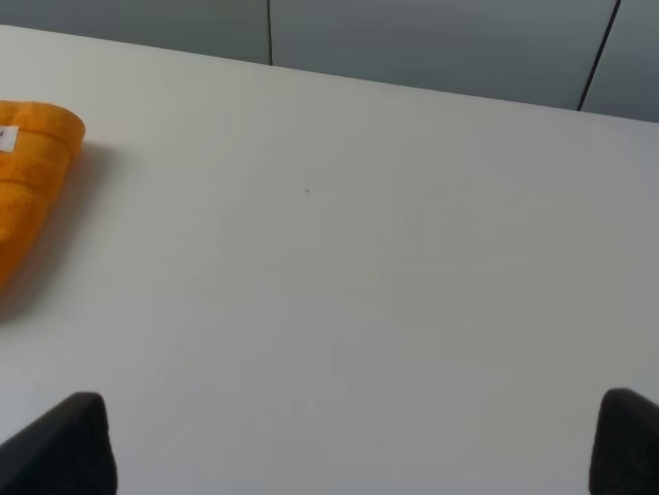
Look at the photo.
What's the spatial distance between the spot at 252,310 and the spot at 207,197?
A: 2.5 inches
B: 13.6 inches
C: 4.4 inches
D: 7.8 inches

C

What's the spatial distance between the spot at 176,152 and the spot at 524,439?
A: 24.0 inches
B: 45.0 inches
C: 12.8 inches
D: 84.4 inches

C

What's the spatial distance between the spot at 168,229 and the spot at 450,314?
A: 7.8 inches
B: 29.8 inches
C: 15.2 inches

A

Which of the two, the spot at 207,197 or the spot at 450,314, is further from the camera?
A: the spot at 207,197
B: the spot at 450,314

A

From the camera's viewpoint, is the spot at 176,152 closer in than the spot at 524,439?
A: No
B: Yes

A

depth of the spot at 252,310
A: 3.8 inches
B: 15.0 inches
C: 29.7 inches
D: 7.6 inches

B

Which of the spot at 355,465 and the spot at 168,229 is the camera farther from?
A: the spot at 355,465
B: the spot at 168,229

B

